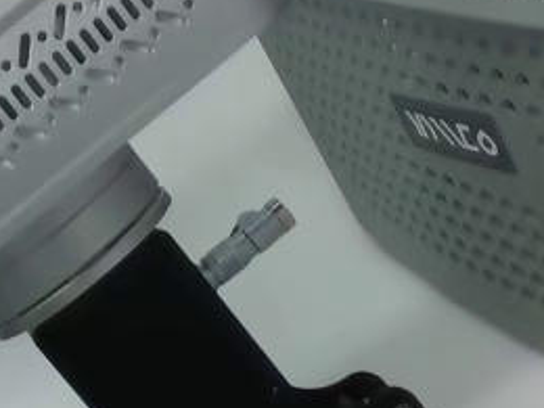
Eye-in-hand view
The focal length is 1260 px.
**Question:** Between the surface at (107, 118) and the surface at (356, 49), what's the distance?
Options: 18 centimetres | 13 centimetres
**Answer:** 18 centimetres

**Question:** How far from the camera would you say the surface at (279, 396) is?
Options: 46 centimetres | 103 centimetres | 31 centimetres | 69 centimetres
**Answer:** 31 centimetres

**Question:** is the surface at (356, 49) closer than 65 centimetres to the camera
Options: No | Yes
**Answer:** Yes

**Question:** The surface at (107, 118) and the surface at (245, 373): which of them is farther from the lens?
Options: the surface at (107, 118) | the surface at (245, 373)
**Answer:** the surface at (245, 373)

